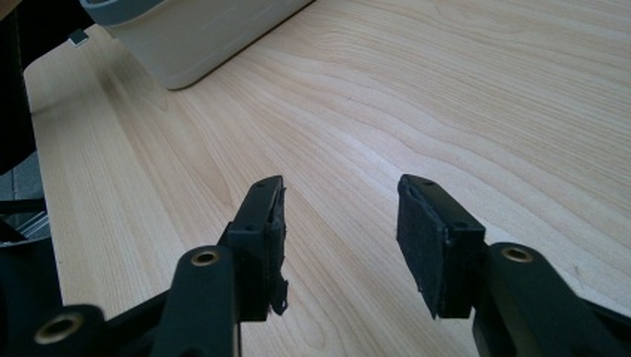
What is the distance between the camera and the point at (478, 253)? 2.8 in.
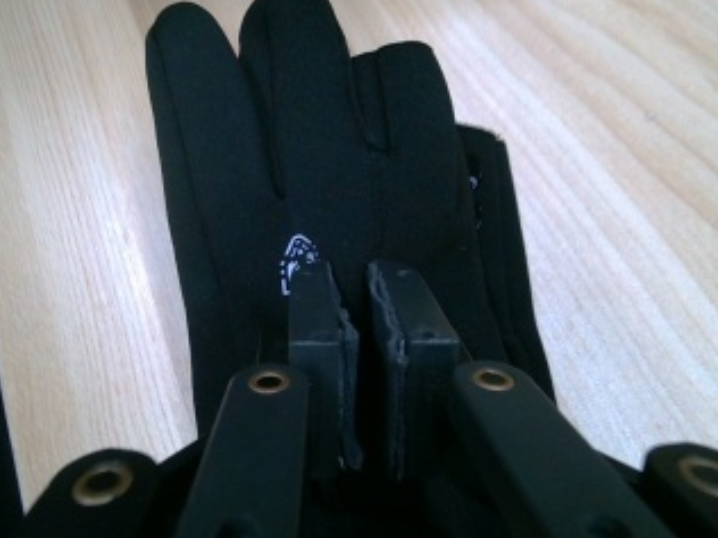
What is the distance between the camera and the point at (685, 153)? 6.8 in.
